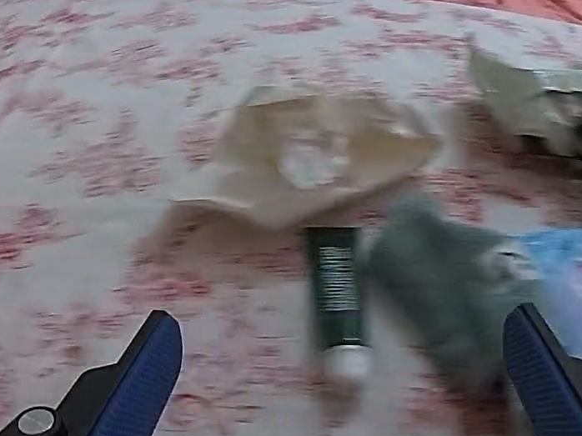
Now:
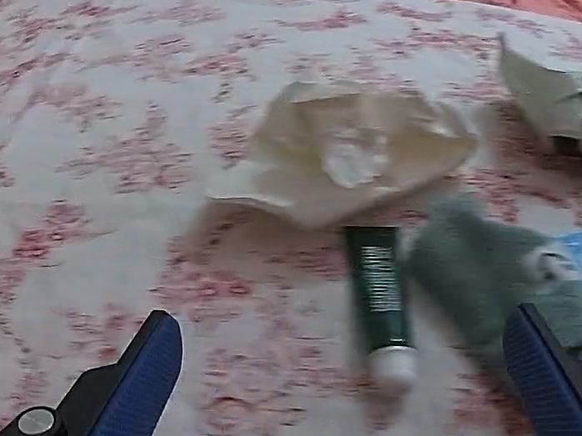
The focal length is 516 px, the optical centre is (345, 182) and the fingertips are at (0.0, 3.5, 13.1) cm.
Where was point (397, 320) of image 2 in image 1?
[353, 319]
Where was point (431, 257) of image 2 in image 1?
[391, 257]
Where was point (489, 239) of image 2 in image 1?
[446, 239]
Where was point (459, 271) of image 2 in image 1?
[419, 271]
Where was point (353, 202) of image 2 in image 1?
[312, 203]
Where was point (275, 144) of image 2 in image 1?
[240, 147]
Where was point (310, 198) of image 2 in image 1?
[271, 200]
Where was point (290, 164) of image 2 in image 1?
[254, 166]
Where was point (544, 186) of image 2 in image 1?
[512, 185]
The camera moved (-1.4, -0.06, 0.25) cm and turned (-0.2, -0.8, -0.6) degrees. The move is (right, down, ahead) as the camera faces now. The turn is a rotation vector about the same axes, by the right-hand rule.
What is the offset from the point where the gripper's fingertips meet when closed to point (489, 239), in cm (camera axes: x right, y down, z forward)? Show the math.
In image 1: (446, 239)
Lens distortion: too large to triangulate
Estimated depth ≈ 19.9 cm
Right of the camera ≈ 5.8 cm
Down from the camera ≈ 2.3 cm
From the fingertips = (right, down, depth) − fingertips = (5.8, 2.3, 19.9) − (0.0, 3.5, 13.1) = (5.8, -1.2, 6.8) cm
Between the fingers? no
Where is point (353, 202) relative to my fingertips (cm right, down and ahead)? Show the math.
In image 1: (312, 203)
Lens distortion: small
With the camera's turn undone = (312, 203) rotated by (0.2, 0.8, 0.6) degrees = (319, 201)
Disparity in x = 319 − 353 = -34 px
Pixels from centre = 319 − 345 = -26 px
Depth = (focal length × move right − pixels from centre × move ahead) ÷ disparity = (516 × (-1.4) − (-26) × 0.25) ÷ (-34) = (-722.4 − (-6.5)) ÷ (-34) = -715.9 ÷ (-34) = 21.1 cm
Right of the camera = (x − centre x) × depth ÷ focal length = (353 − 345) × 21.1 ÷ 516 = 0.3 cm
Down from the camera = (y − centre y) × depth ÷ focal length = (202 − 182) × 21.1 ÷ 516 = 0.8 cm
From the fingertips = (right, down, depth) − fingertips = (0.3, 0.8, 21.1) − (0.0, 3.5, 13.1) = (0.3, -2.7, 8.0) cm
Between the fingers? no
